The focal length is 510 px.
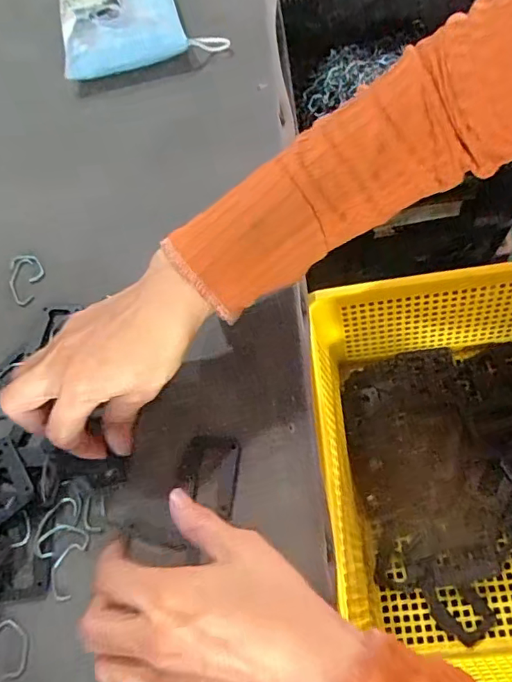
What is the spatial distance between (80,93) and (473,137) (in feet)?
1.283

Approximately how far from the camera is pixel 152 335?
0.302m

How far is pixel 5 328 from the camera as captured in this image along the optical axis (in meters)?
0.408

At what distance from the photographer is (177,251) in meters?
0.306

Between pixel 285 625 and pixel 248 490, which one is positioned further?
pixel 248 490

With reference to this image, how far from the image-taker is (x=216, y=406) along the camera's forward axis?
1.174ft

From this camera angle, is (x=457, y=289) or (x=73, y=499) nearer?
(x=73, y=499)

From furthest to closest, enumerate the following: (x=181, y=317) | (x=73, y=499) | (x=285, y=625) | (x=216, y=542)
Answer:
(x=73, y=499) → (x=181, y=317) → (x=216, y=542) → (x=285, y=625)

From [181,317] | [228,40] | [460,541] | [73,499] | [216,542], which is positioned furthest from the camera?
[228,40]

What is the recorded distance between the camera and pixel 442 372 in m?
0.473

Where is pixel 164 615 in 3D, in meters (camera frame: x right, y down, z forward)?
(-0.040, 0.126, 0.238)

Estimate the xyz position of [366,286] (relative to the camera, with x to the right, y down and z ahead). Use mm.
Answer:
(93, -44, 416)

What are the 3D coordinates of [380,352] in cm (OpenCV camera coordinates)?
(12.2, 1.2, 48.2)

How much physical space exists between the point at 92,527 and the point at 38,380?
0.332 feet

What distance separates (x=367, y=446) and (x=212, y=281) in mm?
235

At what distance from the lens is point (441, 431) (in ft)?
1.444

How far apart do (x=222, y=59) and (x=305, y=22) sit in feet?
0.801

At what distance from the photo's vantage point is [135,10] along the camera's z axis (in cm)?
51.1

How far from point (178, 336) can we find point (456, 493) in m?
0.276

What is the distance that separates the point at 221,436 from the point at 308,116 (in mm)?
421

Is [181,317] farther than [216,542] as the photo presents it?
Yes

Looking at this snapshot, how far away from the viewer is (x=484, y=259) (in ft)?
2.134

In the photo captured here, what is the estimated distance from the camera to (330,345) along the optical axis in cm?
47.0
